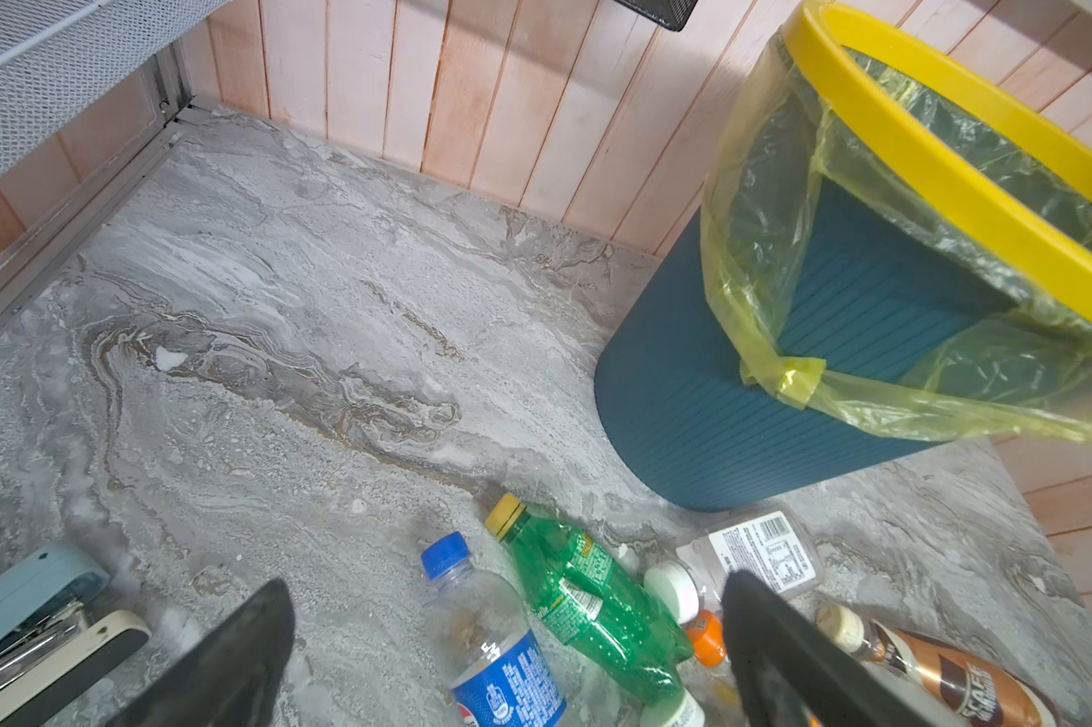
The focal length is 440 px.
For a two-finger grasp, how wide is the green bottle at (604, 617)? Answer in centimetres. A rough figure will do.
6 centimetres
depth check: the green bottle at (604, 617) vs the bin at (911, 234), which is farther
The green bottle
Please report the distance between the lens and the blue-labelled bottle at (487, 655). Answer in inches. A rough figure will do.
10 inches
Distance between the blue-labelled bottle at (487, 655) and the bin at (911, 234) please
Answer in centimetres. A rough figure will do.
28 centimetres
